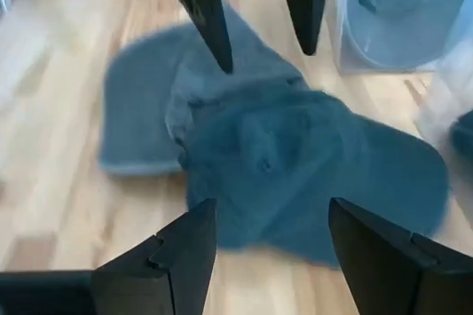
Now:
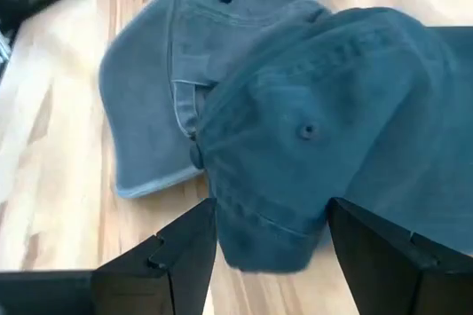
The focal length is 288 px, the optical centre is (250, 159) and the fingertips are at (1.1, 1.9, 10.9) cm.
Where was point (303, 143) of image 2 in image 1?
[262, 173]
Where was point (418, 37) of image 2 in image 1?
[346, 126]
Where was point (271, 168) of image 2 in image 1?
[238, 180]
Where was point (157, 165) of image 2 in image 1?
[140, 152]
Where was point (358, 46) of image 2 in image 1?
[310, 122]
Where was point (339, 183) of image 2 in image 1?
[276, 201]
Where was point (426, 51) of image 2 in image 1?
[348, 135]
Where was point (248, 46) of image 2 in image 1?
[239, 83]
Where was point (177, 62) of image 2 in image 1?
[179, 77]
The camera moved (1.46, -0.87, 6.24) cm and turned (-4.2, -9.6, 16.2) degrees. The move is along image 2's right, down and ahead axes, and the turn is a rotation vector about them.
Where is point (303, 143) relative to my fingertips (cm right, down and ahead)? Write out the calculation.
Same point in image 1: (262, 173)
Lens distortion: small
With the camera's turn undone = (262, 173) rotated by (4.2, 9.6, -16.2) degrees = (311, 141)
Shift in x = 311 - 303 = 8 px, too small to triangulate
Depth by eye ≈ 11.1 cm
Right of the camera = (x - centre x) · depth / focal length = (303 - 250) · 11.1 / 288 = 2.0 cm
Down from the camera = (y - centre y) · depth / focal length = (143 - 159) · 11.1 / 288 = -0.6 cm
Offset = (right, down, depth) - fingertips = (2.0, -0.6, 11.1) - (1.1, 1.9, 10.9) = (0.9, -2.5, 0.2) cm
If I closed now, would that point be between the fingertips? no
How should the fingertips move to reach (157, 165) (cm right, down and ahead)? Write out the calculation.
Same point in image 1: (140, 152)
Lens distortion: small
With the camera's turn undone = (140, 152) rotated by (4.2, 9.6, -16.2) degrees = (191, 155)
Shift in x = 191 - 157 = 34 px
Pixels from centre = 191 - 250 = -59 px
Depth = (focal length · move right - pixels from centre · move ahead) / shift = (288 · 1.46 - (-59) · 6.24) / 34 = (420.48 - (-368.16)) / 34 = 788.64 / 34 = 23.2 cm
Right of the camera = (x - centre x) · depth / focal length = (157 - 250) · 23.2 / 288 = -7.5 cm
Down from the camera = (y - centre y) · depth / focal length = (165 - 159) · 23.2 / 288 = 0.5 cm
Offset = (right, down, depth) - fingertips = (-7.5, 0.5, 23.2) - (1.1, 1.9, 10.9) = (-8.6, -1.4, 12.3) cm
If I closed now, would that point be between the fingertips? no
